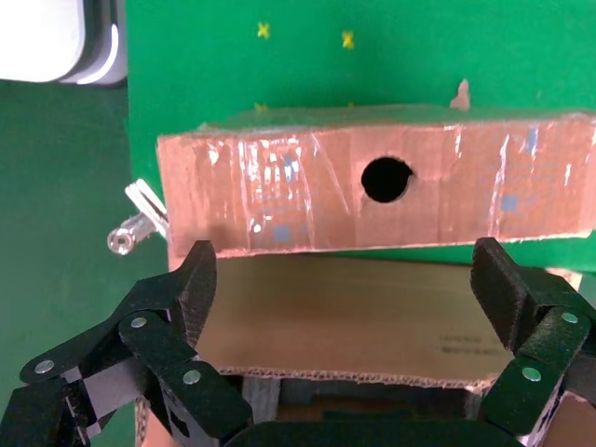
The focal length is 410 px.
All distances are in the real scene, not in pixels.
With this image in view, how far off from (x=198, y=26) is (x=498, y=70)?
26.9 cm

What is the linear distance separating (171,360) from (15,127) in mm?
428

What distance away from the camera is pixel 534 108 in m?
0.354

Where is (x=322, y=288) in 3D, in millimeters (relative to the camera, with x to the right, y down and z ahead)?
(22, 57, 356)

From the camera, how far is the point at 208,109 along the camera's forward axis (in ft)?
1.261

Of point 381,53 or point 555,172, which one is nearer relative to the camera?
point 555,172

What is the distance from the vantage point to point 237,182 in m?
0.163

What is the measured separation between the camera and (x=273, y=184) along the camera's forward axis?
16.2 cm

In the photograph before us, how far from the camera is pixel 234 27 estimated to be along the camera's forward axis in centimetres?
36.3

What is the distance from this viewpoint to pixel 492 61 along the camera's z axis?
0.351 metres

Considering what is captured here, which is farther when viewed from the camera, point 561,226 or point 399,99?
point 399,99

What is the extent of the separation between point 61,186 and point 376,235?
381mm

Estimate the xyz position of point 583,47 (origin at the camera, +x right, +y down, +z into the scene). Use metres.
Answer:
(0.250, -0.155, 0.341)

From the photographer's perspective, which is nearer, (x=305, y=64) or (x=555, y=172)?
(x=555, y=172)

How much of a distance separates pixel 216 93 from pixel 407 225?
0.902 feet

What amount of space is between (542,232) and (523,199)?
17mm

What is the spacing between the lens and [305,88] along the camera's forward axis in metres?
0.373

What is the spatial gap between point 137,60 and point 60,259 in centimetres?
23.0

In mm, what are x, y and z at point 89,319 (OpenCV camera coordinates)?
(-236, 110, 472)

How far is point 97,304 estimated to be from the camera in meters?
0.465

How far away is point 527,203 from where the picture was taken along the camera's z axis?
16.0 centimetres
